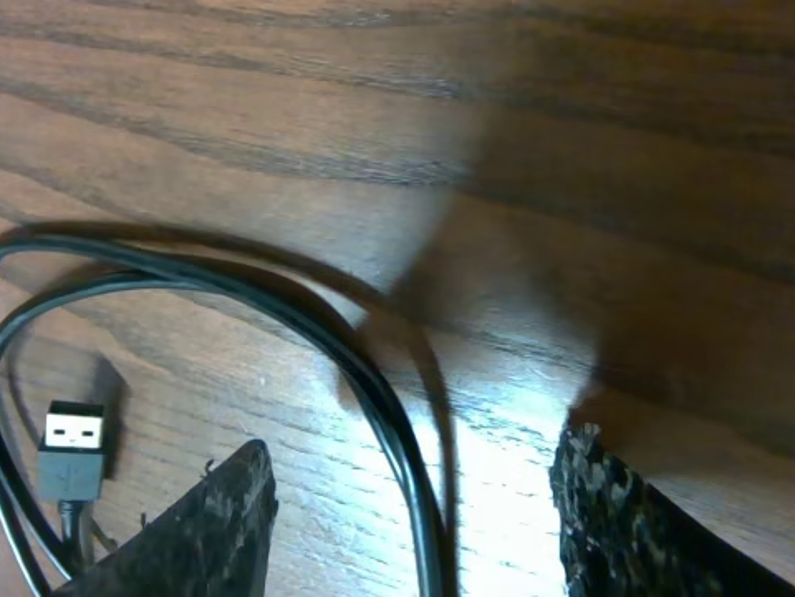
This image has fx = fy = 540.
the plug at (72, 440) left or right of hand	left
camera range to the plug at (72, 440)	13.2 cm
